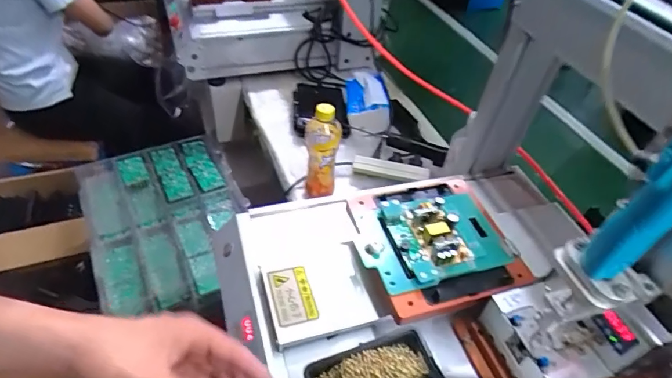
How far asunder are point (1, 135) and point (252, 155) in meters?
0.794

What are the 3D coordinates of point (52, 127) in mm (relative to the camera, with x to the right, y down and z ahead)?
(-900, -196, 1357)

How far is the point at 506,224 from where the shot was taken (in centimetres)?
70.7

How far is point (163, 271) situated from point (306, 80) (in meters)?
0.619

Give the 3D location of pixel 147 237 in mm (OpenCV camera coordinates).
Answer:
(-449, 115, 1018)

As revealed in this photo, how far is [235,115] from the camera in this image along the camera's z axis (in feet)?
4.066

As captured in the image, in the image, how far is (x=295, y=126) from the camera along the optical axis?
3.397 ft

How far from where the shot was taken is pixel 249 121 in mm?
1094

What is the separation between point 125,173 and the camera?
43.99 inches

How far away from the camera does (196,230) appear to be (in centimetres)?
104.1

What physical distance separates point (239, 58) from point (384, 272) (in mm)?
846

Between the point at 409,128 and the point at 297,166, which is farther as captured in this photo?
the point at 409,128

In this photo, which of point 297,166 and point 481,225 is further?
point 297,166

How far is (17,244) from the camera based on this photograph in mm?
1169

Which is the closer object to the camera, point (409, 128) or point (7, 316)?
point (7, 316)

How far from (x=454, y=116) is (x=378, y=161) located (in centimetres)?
42.1

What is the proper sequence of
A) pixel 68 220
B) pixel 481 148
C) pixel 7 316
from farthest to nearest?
pixel 68 220 → pixel 481 148 → pixel 7 316

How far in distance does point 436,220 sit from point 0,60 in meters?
1.300

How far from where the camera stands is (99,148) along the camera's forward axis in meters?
1.381

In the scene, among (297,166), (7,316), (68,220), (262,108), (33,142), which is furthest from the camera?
(33,142)

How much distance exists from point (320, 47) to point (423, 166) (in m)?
0.457

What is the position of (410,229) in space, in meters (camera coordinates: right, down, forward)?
(0.102, 0.055, 0.585)

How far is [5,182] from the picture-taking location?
130.8cm
